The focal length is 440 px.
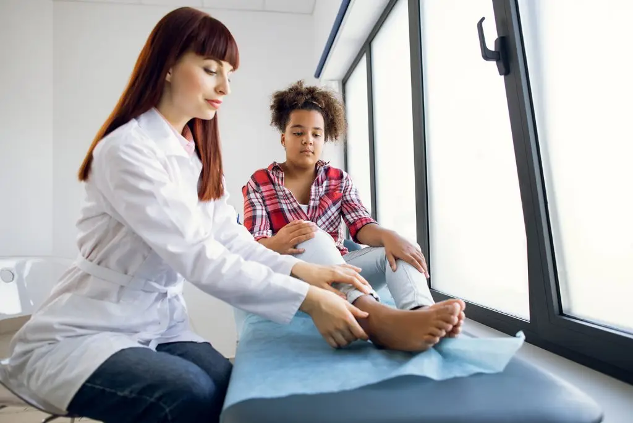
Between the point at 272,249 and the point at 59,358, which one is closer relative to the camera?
the point at 59,358

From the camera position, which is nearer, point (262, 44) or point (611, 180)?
point (611, 180)

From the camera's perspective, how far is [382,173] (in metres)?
2.58

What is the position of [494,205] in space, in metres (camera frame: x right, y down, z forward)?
(0.55, -0.02, 1.36)

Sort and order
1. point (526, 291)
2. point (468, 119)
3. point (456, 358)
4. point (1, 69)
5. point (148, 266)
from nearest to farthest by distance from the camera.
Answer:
point (456, 358), point (148, 266), point (526, 291), point (468, 119), point (1, 69)

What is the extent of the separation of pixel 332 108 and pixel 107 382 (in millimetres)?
1407

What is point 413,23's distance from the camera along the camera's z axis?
1.87m

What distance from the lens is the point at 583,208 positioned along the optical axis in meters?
0.98

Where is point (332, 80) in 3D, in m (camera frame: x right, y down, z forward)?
(0.12, -0.99, 3.30)

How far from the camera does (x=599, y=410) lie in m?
0.59

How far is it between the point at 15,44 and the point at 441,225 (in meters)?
2.92

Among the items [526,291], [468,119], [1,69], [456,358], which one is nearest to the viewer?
[456,358]

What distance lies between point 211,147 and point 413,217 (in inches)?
49.7

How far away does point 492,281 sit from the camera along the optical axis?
4.60 ft

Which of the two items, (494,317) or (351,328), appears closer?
(351,328)

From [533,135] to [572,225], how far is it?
24 cm

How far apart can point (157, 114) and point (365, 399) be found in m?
0.70

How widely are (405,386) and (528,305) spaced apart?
752 millimetres

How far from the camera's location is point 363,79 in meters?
2.93

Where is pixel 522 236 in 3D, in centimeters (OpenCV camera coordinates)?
(57, 7, 122)

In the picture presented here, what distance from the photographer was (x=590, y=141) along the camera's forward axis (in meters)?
0.95

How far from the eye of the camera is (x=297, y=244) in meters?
1.18

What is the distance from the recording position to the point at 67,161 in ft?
9.87
